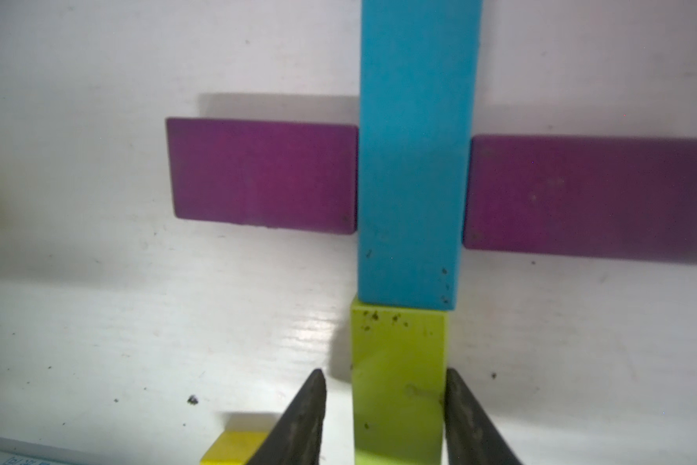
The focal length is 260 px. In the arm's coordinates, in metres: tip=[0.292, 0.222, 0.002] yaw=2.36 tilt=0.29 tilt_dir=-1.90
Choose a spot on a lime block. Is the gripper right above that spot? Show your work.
Lime block: pixel (397, 367)
Where the gripper would land: (379, 384)
Offset right in the picture ~ 0.006 m
Offset up in the picture ~ 0.019 m
Picture right, in the arm's axes = (cos(yaw), sin(yaw)) = (cos(2.36), sin(2.36)) = (-0.710, 0.704)
Picture up, in the arm's axes = (-sin(yaw), cos(yaw)) = (-0.704, -0.710)
Move = offset right * picture right + offset up * picture up = 0.006 * (-0.710, 0.704) + 0.019 * (-0.704, -0.710) = (-0.018, -0.009) m
Goal = tip + move = (0.292, 0.222) + (-0.018, -0.009) = (0.274, 0.213) m
Distance to move = sqrt((-0.018)**2 + (-0.009)**2) = 0.02012 m
Lined up (within 0.02 m)? 0.02012 >= 0.02, so no
